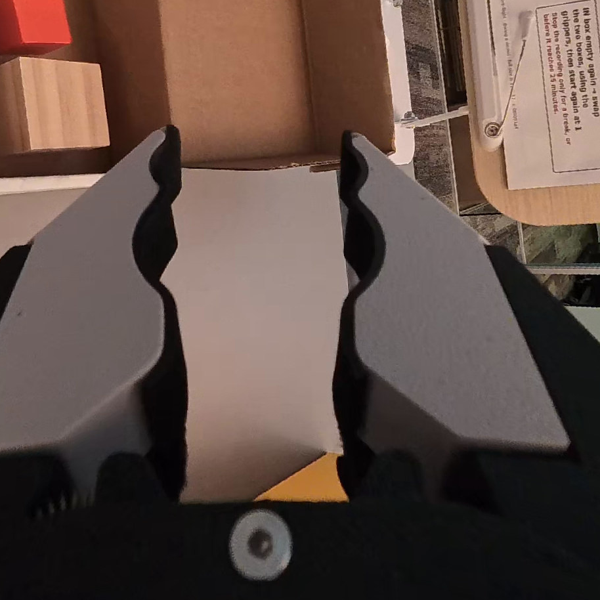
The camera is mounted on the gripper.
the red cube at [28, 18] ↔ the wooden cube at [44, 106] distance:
44 millimeters
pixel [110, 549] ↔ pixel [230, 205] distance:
319 millimeters
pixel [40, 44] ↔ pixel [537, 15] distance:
353 millimeters
